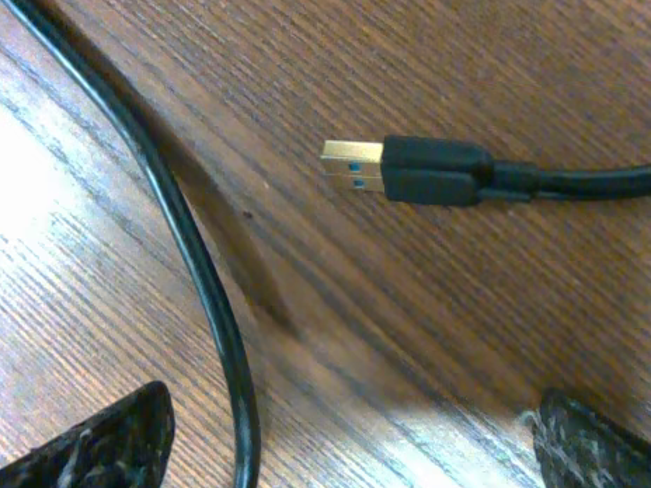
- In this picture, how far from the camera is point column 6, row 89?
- Approximately 11.7 centimetres.
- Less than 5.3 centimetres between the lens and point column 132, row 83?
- Nope.
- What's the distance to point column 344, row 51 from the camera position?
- Approximately 10.0 centimetres.
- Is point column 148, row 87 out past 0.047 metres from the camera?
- Yep.
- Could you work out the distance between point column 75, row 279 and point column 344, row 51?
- Approximately 8.5 centimetres.
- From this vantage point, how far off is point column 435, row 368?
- Approximately 10.0 centimetres.
